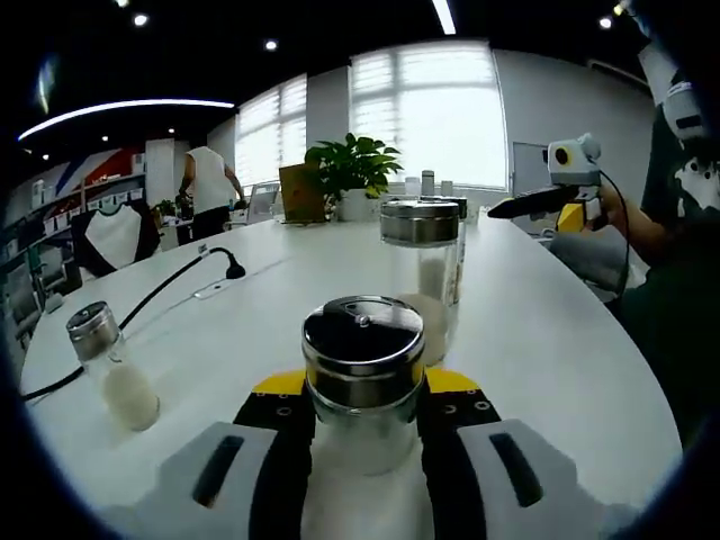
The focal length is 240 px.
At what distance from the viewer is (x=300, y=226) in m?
0.870

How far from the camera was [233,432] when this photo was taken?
50mm

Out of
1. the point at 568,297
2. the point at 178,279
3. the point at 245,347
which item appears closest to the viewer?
the point at 245,347

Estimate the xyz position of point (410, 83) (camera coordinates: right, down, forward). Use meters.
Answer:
(0.450, -1.975, 1.956)

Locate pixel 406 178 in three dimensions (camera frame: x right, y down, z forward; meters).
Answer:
(0.324, -0.752, 1.882)

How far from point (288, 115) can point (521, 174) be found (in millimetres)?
2993

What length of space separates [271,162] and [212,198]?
5.221ft

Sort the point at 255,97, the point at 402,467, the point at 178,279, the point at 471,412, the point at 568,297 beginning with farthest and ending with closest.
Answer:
the point at 255,97
the point at 178,279
the point at 568,297
the point at 402,467
the point at 471,412

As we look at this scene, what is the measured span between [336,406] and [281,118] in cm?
369.4

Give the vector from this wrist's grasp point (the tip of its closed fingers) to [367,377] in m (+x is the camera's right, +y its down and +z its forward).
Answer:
(0.002, -0.019, -0.061)

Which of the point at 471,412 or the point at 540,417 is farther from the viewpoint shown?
the point at 540,417

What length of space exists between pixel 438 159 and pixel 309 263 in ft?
7.217

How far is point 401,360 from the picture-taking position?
6.6 cm

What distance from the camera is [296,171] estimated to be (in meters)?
0.871

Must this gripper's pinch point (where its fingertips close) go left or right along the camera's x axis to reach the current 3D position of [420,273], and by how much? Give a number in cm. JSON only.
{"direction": "right", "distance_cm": 3.4}

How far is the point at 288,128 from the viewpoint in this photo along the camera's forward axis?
277.0 centimetres

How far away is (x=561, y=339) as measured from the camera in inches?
6.67

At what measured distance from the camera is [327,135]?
251.7 cm

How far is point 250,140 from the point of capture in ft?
10.244

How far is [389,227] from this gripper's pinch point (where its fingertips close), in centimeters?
7.9

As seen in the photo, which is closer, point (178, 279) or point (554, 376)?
point (554, 376)

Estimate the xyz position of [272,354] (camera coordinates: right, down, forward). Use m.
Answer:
(-0.083, 0.076, 0.184)

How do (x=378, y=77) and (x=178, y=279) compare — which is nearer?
(x=178, y=279)

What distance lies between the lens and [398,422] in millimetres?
76

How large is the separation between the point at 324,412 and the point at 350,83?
3084mm

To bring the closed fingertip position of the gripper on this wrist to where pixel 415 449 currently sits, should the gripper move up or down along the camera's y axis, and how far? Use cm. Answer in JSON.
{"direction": "down", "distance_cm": 5.1}

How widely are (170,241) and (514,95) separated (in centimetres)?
381.4
